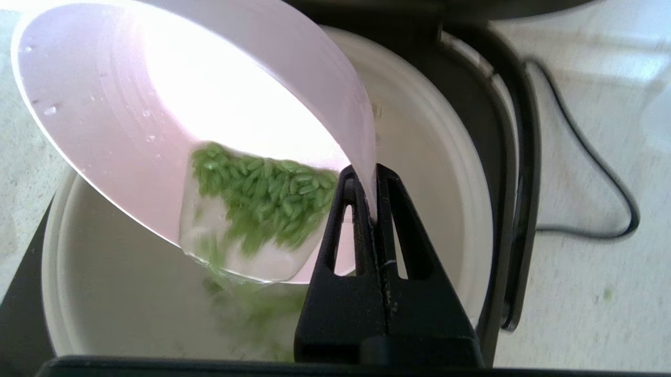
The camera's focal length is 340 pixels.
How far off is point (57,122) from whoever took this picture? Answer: Roughly 13.6 centimetres from the viewpoint.
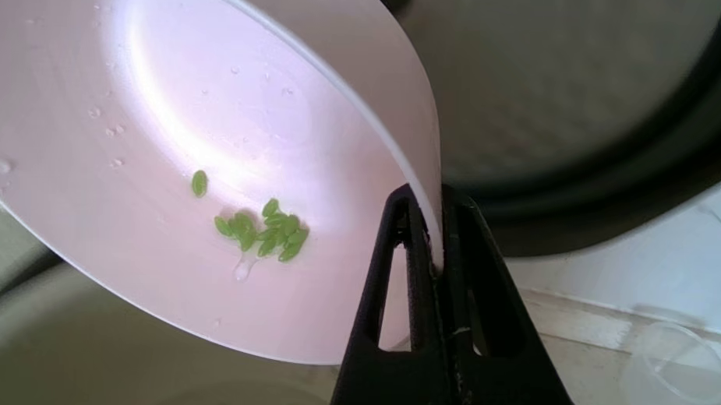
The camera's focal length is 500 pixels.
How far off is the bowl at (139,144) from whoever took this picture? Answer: Roughly 17.7 centimetres from the viewpoint.
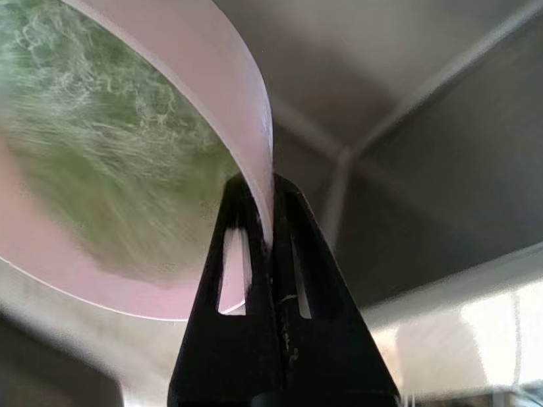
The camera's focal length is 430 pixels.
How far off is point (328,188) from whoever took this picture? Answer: Roughly 44.9 centimetres from the viewpoint.
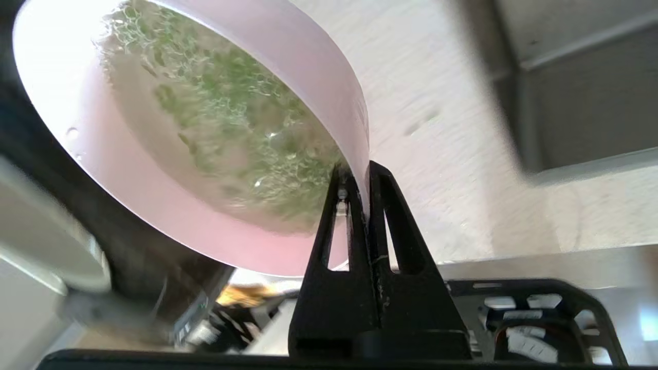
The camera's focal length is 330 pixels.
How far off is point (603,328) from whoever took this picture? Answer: Roughly 37.1 centimetres from the viewpoint.
